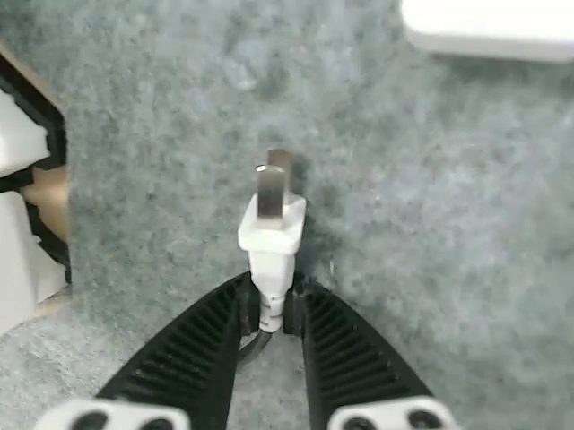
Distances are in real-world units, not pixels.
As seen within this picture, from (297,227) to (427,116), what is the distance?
0.148 ft

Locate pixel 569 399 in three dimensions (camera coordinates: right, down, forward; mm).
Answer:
(91, 60, 129)

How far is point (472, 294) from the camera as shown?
0.124 m

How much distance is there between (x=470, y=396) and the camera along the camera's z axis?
0.458 feet

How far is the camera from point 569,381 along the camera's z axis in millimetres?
127

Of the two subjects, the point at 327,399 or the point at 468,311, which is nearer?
the point at 327,399

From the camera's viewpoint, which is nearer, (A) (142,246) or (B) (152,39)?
(B) (152,39)

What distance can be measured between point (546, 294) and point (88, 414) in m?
0.120

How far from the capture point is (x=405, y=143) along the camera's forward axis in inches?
4.44

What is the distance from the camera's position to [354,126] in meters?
0.115

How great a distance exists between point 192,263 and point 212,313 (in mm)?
51

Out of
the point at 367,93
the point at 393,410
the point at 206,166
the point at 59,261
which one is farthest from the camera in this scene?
the point at 59,261

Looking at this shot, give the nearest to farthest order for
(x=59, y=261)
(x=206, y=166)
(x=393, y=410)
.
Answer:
(x=393, y=410)
(x=206, y=166)
(x=59, y=261)

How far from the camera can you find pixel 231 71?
4.71 inches

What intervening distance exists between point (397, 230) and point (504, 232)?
2.9 cm

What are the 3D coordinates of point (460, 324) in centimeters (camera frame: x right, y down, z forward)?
(5.6, 3.5, 13.0)

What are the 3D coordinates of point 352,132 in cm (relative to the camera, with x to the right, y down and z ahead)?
(2.0, -2.3, 11.6)

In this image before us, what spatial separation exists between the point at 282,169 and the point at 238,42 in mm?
42

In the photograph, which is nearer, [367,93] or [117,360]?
[367,93]

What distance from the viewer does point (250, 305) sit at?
0.117m

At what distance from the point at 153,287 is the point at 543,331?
0.451 ft

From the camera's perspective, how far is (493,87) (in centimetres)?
10.2

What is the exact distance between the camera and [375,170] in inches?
4.66
